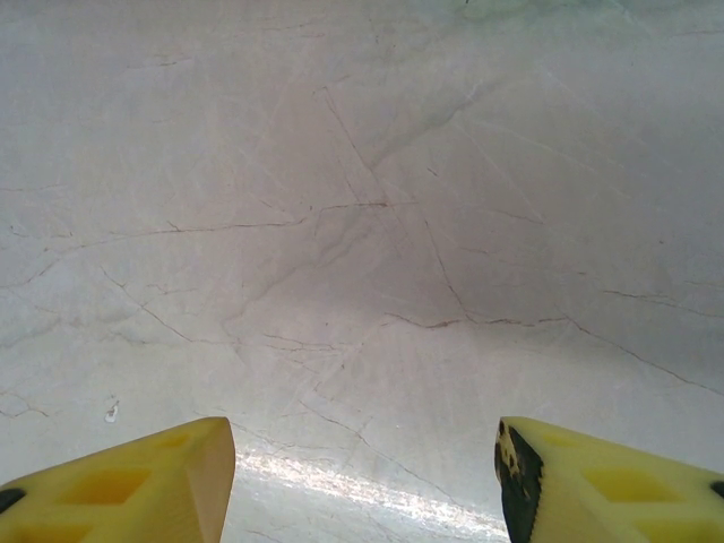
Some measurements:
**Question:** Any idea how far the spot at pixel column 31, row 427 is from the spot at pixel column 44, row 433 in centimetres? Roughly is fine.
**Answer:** ~1 centimetre

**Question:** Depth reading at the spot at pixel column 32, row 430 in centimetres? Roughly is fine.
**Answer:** Close to 22 centimetres.

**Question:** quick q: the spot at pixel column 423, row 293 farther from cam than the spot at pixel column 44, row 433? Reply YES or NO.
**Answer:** NO

